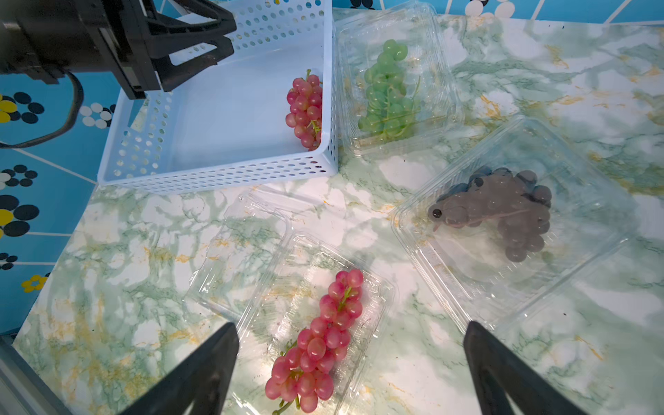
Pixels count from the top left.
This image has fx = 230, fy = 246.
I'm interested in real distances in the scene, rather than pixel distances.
The point at (344, 387) and the point at (324, 315) sit about 0.087m from each other.
The camera's distance to the point at (261, 216) is greater than its distance to the point at (568, 390) by 0.120m.
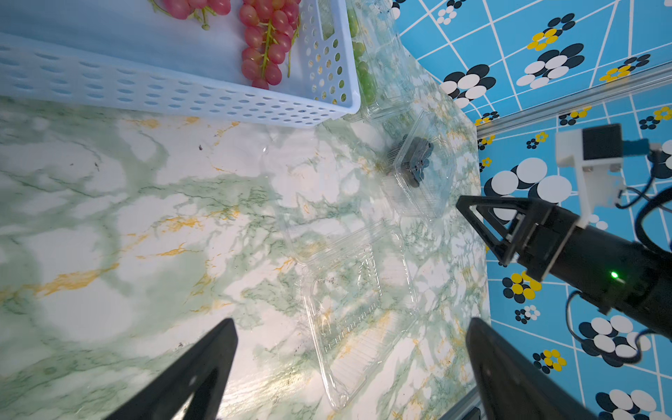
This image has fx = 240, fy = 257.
The point at (257, 291) and the point at (399, 244) sit about 0.262m from each other.
